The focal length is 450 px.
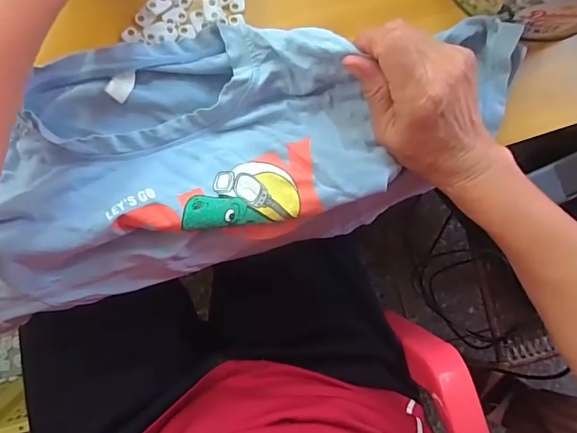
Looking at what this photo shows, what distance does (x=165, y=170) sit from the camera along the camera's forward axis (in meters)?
0.324

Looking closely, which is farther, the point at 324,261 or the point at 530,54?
the point at 324,261

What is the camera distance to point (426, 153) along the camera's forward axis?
321 millimetres

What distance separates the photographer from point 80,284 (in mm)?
329

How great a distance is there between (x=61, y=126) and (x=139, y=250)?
0.108 meters

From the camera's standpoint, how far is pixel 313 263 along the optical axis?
0.500 metres

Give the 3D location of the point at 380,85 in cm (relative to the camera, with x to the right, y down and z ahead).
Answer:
(6.2, -8.8, 30.9)

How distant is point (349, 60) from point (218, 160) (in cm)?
11.4

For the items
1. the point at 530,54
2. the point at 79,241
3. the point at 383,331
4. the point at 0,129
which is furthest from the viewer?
the point at 383,331

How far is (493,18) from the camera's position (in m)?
0.367

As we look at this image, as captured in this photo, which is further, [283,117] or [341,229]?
[341,229]

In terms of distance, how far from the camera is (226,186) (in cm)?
32.4

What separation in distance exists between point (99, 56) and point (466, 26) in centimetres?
27.9

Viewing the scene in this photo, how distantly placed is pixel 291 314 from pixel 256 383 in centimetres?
11.7

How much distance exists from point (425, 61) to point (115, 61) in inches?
8.66

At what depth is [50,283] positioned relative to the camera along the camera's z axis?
0.319 m

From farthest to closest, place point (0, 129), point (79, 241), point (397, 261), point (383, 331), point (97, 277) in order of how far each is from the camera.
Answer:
point (397, 261), point (383, 331), point (97, 277), point (79, 241), point (0, 129)

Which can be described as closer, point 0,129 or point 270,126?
point 0,129

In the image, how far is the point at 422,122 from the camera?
11.87 inches

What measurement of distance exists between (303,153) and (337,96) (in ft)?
0.177

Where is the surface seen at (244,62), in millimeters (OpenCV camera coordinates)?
(-33, -113, 333)

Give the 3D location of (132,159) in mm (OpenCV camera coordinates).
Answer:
(-118, -43, 335)

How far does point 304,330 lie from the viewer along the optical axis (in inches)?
19.53
